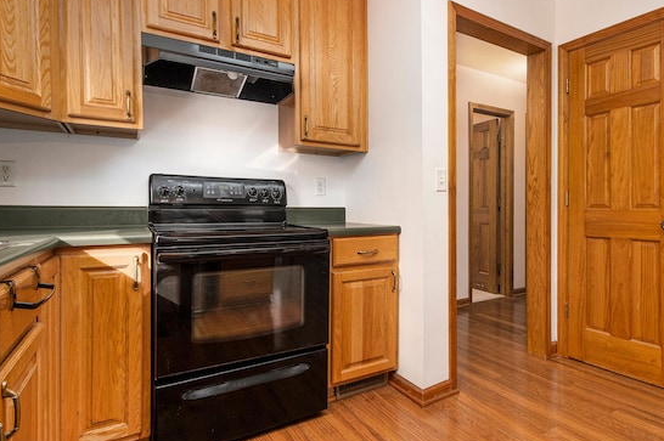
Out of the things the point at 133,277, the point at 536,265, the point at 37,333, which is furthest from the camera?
the point at 536,265

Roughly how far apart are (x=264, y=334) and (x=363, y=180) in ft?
3.78

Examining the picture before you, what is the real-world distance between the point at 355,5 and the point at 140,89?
4.38ft

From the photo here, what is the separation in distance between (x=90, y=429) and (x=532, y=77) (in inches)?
121

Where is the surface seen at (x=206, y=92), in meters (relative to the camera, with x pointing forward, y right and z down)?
(2.13, -0.68, -0.69)

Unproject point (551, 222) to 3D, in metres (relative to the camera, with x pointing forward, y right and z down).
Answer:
(2.55, 1.48, 0.02)

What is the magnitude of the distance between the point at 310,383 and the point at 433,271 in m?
0.83

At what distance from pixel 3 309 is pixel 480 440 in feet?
5.71

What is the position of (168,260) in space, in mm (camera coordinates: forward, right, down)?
(1496, -626, 155)

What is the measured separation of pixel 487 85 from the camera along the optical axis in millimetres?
4053

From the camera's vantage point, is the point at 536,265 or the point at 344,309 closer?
the point at 344,309

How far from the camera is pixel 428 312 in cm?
197

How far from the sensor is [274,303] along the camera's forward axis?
173cm

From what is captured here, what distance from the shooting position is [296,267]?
178 cm

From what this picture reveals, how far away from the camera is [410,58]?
2.00m

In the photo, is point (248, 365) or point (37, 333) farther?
point (248, 365)

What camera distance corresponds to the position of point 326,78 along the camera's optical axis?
220 cm

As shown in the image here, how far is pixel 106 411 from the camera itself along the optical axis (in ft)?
4.81

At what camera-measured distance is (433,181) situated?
1981mm

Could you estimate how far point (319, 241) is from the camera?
5.97 ft

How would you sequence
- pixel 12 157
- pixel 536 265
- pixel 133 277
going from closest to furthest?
pixel 133 277, pixel 12 157, pixel 536 265

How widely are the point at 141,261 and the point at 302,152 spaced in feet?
4.07

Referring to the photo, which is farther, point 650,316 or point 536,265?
point 536,265
